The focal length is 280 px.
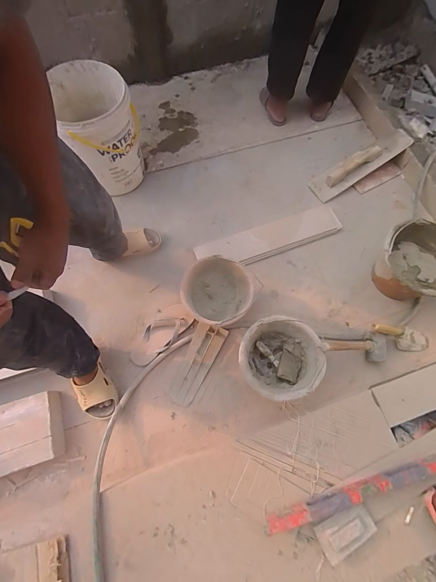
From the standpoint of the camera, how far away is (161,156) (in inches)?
50.71

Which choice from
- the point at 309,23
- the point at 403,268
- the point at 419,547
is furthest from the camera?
the point at 309,23

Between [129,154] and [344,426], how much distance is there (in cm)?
120.6

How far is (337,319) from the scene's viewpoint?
1045 millimetres

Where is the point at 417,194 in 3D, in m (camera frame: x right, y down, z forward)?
(0.870, -0.419, 1.201)

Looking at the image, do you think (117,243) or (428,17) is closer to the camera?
(117,243)

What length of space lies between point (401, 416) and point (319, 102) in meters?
1.408

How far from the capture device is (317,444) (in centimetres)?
78.6

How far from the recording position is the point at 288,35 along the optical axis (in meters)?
1.351

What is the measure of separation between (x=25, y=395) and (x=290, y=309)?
0.942 m

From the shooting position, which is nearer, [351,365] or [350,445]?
[350,445]

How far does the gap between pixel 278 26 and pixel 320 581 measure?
82.73 inches

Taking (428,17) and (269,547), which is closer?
(269,547)

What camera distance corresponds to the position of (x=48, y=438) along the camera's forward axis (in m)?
0.834

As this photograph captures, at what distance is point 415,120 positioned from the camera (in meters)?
1.438

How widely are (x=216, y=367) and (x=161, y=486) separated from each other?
1.232ft

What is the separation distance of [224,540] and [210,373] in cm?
43.9

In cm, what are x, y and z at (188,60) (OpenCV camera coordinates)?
(-15.1, -119.3, 142.7)

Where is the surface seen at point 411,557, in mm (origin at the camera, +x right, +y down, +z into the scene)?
(501, 690, 715)

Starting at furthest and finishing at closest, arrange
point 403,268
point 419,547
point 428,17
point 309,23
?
point 428,17 > point 309,23 > point 403,268 > point 419,547

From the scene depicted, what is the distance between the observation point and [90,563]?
0.783m

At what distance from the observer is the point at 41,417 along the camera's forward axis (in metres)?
0.856

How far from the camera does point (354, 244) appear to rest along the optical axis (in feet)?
3.856
